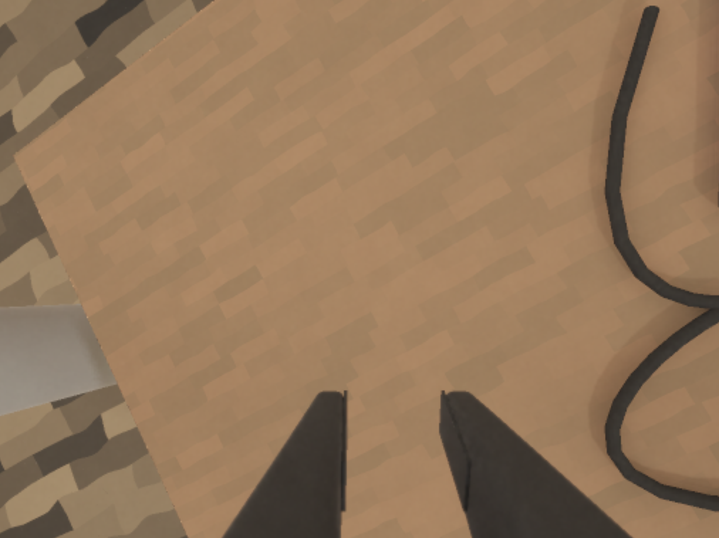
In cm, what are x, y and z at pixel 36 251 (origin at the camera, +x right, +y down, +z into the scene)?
(-71.2, -3.6, 105.0)

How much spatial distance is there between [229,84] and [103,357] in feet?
1.062

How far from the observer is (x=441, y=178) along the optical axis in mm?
228

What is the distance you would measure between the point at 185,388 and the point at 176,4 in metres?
0.993

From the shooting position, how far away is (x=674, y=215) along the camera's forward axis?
206mm

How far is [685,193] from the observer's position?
206 mm

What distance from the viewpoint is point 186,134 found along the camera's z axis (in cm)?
25.9

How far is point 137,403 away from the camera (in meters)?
0.260

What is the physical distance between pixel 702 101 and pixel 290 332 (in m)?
0.207

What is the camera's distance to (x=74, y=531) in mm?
1003

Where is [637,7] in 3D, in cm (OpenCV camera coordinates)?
(11.8, -11.1, 21.3)

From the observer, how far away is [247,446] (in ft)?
0.802

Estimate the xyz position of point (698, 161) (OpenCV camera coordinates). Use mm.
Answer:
(140, -44, 205)

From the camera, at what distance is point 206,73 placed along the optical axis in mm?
257

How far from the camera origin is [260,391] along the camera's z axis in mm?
244

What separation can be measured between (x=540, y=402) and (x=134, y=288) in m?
0.215
